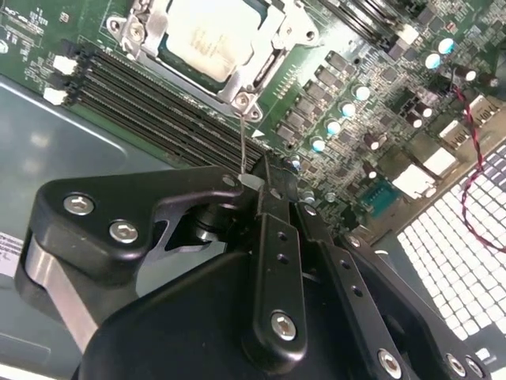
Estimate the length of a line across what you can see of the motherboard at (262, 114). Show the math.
Actual size ≈ 25.5 cm
Opposite edges: (77, 114), (493, 114)
Apparent size = 493 - 77 = 416 px
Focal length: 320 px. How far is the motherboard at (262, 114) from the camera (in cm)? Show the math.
Distance = focal length · actual size / apparent size = 320 · 25.5 / 416 = 19.6 cm
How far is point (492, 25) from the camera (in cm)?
17.4
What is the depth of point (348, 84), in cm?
19.1
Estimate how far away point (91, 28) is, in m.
0.17
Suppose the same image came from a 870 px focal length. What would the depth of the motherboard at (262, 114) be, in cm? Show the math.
Distance = focal length · actual size / apparent size = 870 · 25.5 / 416 = 53.3 cm
